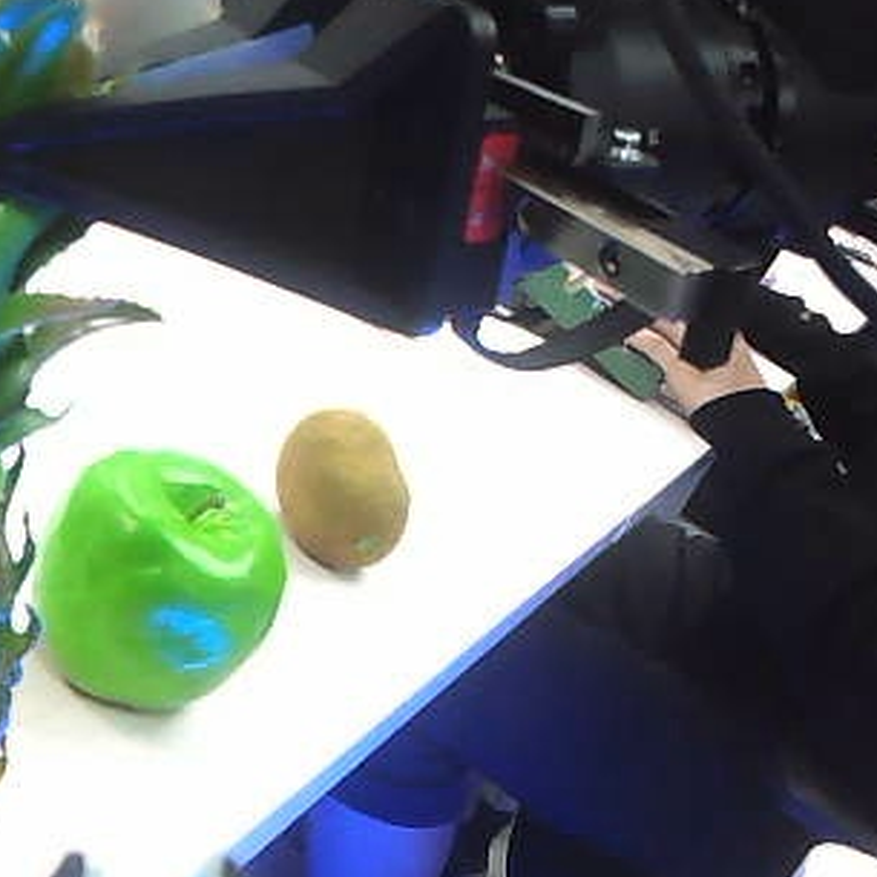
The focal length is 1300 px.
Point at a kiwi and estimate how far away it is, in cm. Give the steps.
Position in the image: (346, 496)
Edges: (311, 414), (369, 564)
Apparent size = √((369 − 311)² + (564 − 414)²) = 161 px
Actual size ≈ 6.8 cm
Depth = focal length × actual size ÷ apparent size = 1300 × 6.8 ÷ 161 = 54.9 cm
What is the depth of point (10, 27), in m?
0.197
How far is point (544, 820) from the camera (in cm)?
100.7
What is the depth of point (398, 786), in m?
1.072
